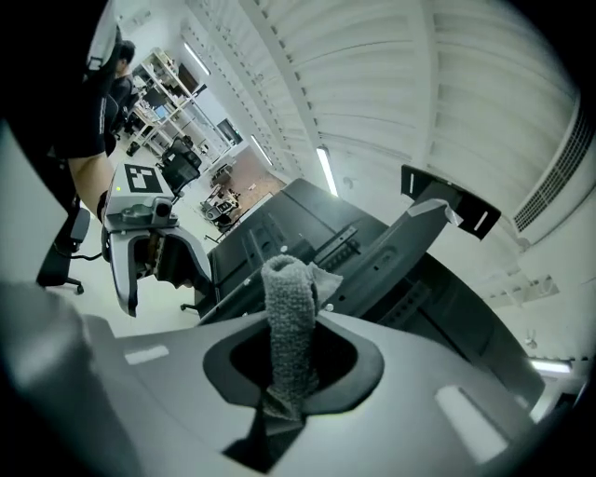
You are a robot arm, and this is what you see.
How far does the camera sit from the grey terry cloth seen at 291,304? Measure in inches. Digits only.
3
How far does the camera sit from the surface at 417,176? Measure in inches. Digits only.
11
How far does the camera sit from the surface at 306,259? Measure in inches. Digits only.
10
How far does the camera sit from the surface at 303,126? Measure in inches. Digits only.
76
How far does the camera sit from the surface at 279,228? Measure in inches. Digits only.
15
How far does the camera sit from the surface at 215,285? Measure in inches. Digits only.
20
